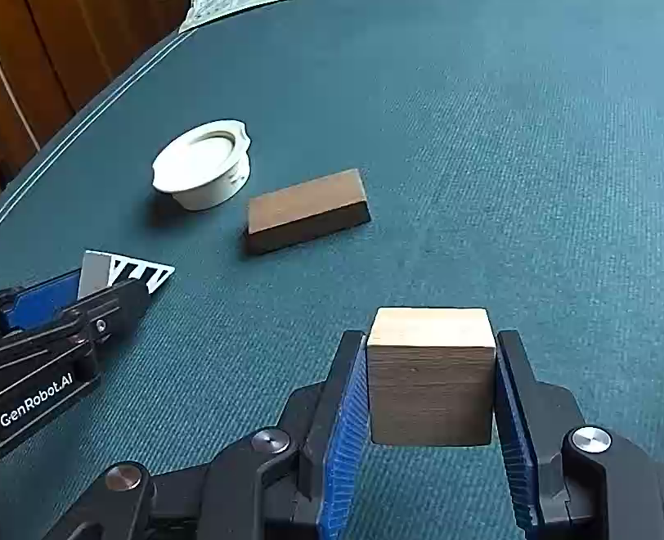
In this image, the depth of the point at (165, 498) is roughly 7.6 cm.
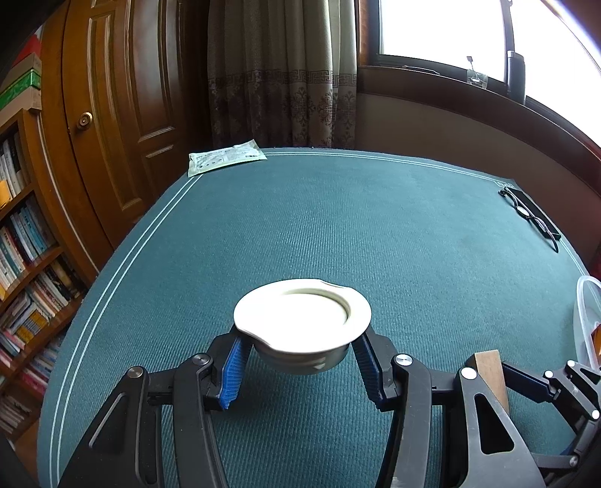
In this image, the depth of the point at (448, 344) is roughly 13.9 cm.
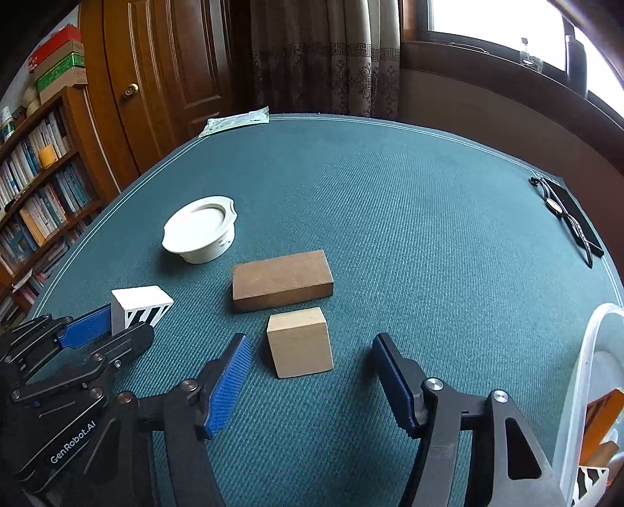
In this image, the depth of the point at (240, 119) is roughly 40.0 cm.
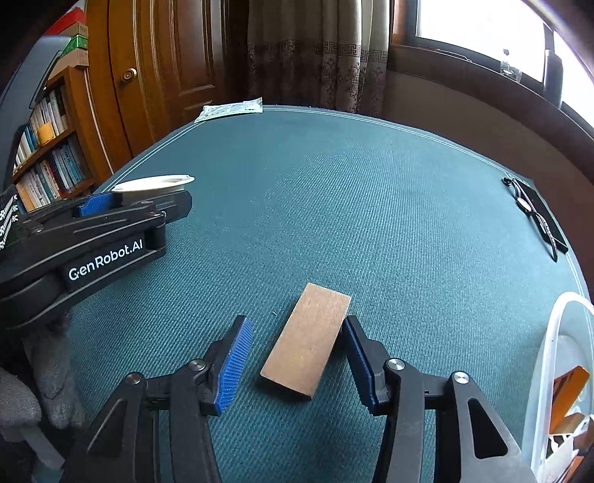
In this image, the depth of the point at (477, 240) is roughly 17.0 cm.
